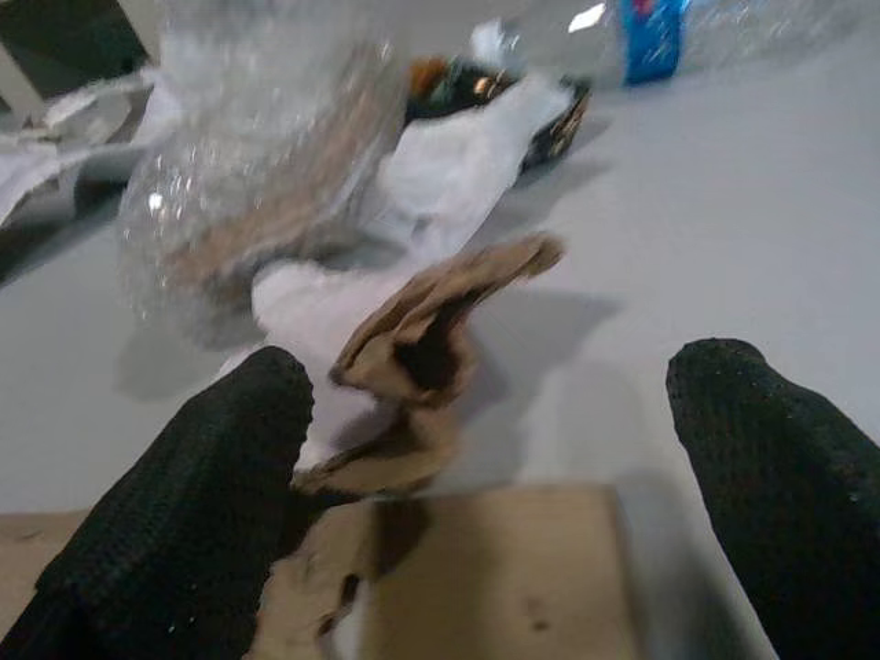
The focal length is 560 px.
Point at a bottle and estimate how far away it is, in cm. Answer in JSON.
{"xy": [615, 41], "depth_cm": 24.2}
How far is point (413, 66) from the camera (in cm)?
23.7
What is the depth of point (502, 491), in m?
0.116
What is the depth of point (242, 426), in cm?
7.4
